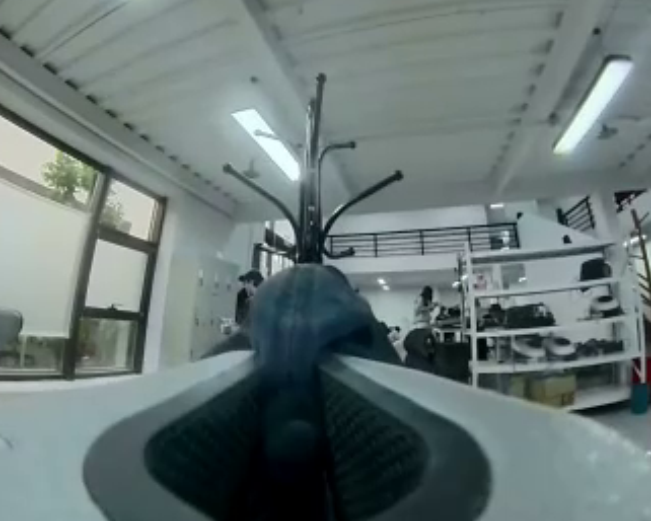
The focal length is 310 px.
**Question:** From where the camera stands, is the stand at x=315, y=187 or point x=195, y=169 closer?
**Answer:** the stand at x=315, y=187

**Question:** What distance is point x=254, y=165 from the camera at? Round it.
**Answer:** 9 feet

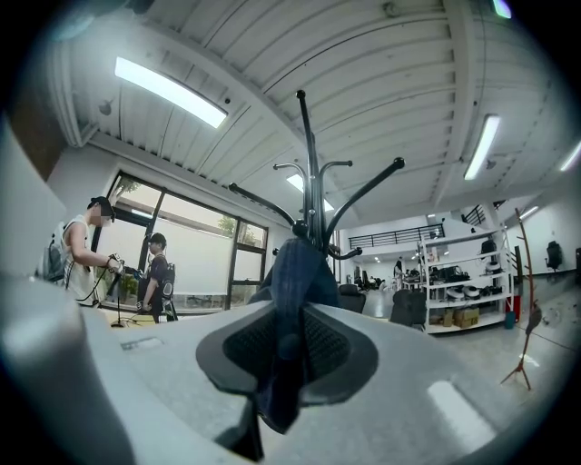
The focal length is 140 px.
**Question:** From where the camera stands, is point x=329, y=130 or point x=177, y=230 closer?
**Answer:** point x=329, y=130

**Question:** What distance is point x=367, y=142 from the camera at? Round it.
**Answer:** 5 feet

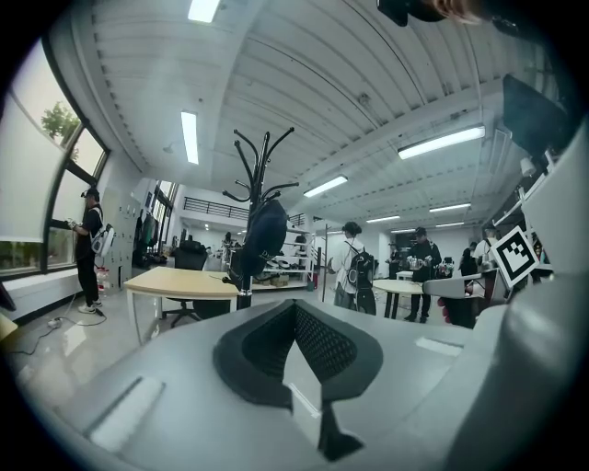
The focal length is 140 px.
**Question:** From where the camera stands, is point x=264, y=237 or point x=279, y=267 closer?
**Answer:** point x=264, y=237

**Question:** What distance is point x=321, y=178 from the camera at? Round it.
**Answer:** 10 feet

